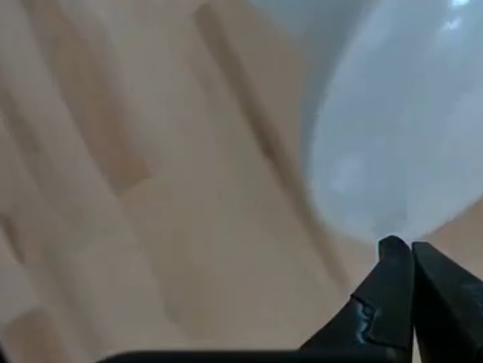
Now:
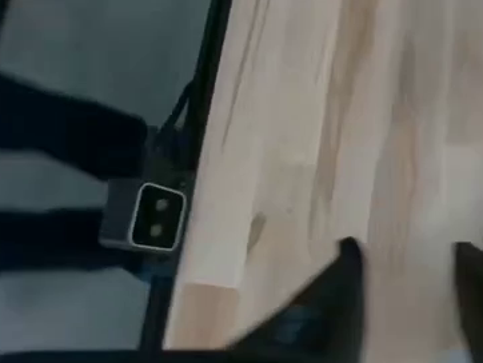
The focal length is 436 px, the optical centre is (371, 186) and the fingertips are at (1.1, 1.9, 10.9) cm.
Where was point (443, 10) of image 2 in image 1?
out of view
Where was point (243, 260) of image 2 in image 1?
[23, 273]
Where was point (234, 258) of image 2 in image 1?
[15, 275]
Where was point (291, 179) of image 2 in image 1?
out of view
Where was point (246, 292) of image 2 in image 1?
[48, 301]
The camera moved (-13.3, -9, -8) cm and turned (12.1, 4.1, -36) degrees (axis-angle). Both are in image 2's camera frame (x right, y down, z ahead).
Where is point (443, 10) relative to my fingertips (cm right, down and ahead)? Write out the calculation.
Match in image 1: out of view, so can't triangulate
Estimated depth ≈ 31.9 cm
Right of the camera = (x - centre x) * depth / focal length = (443 - 371) * 31.9 / 436 = 5.3 cm
Down from the camera = (y - centre y) * depth / focal length = (10 - 186) * 31.9 / 436 = -12.9 cm
From the fingertips = (right, down, depth) - fingertips = (5.3, -12.9, 31.9) - (1.1, 1.9, 10.9) = (4.2, -14.8, 21.0) cm
Is that point where the fingertips would close? no
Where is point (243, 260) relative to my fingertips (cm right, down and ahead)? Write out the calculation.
Match in image 1: (23, 273)
Lens distortion: small
Without the rotation = (23, 273) rotated by (-12.1, -4.1, 36) degrees = (-46, 121)
Parallax in x = -46 - 243 = -289 px
Pixels from centre = -46 - 371 = -417 px
Depth = (focal length * move right - pixels from centre * move ahead) / parallax = (436 * (-13.3) - (-417) * (-8)) / (-289) = (-5798.8 - 3336) / (-289) = -9134.8 / (-289) = 31.6 cm
Right of the camera = (x - centre x) * depth / focal length = (243 - 371) * 31.6 / 436 = -9.3 cm
Down from the camera = (y - centre y) * depth / focal length = (260 - 186) * 31.6 / 436 = 5.4 cm
From the fingertips = (right, down, depth) - fingertips = (-9.3, 5.4, 31.6) - (1.1, 1.9, 10.9) = (-10.4, 3.5, 20.7) cm
Is that point where the fingertips would close? no
